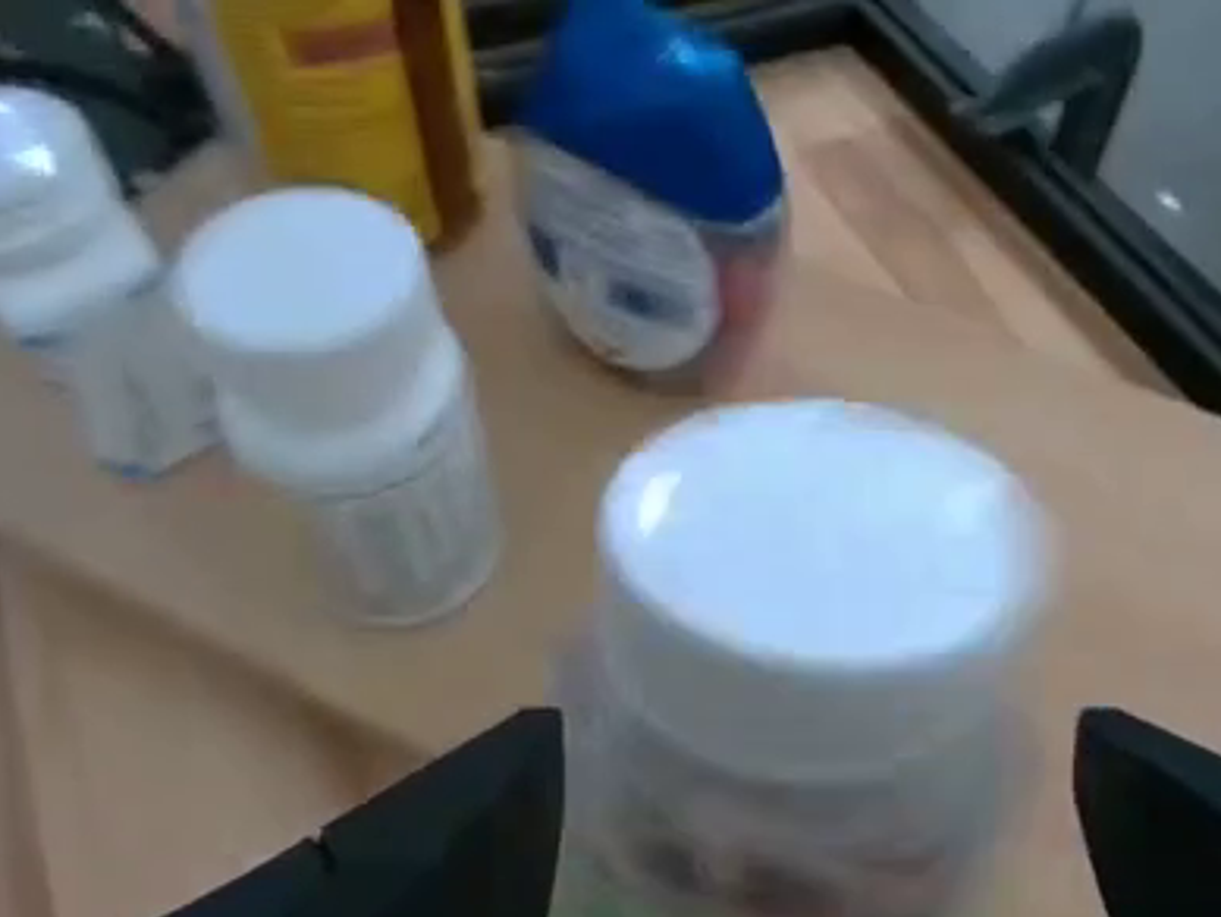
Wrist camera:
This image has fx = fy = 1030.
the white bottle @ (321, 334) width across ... 2 inches
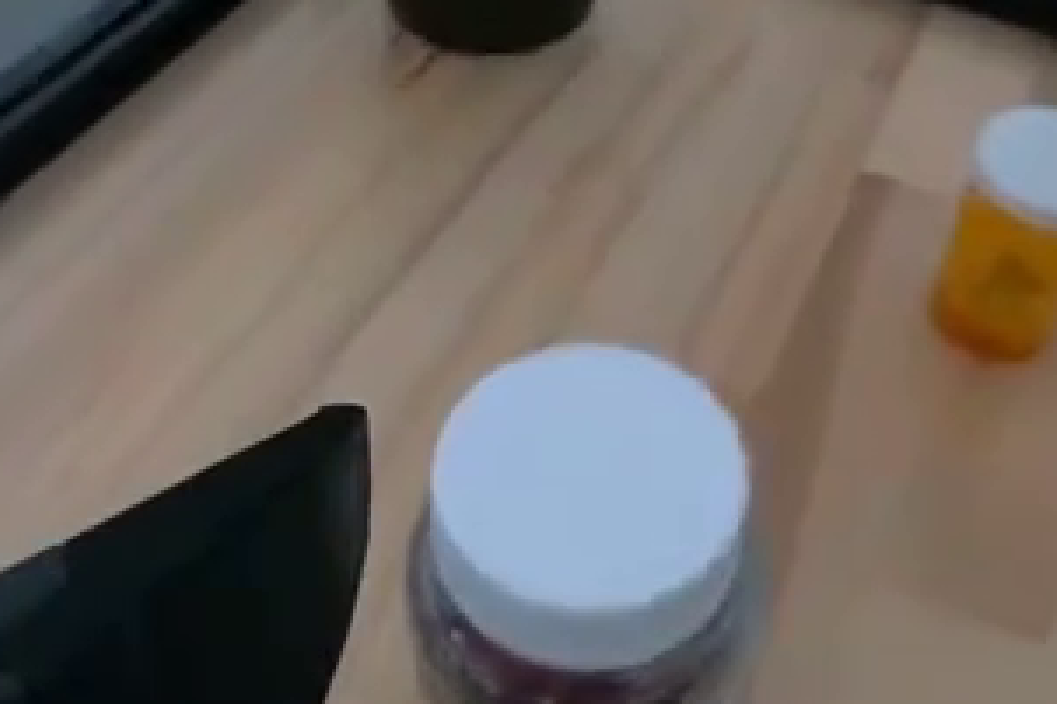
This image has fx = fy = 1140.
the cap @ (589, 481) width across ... 2 inches
